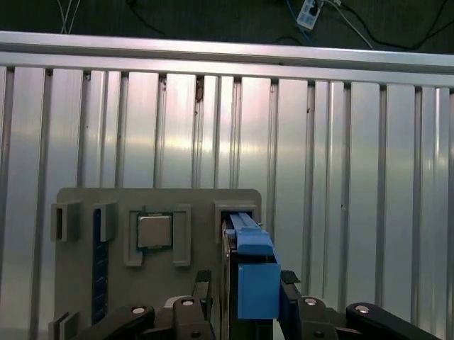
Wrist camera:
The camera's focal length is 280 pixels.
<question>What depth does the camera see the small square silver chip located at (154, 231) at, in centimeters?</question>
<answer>Roughly 27.5 cm.</answer>
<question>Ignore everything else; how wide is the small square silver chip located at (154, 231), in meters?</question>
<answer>Roughly 0.032 m.</answer>
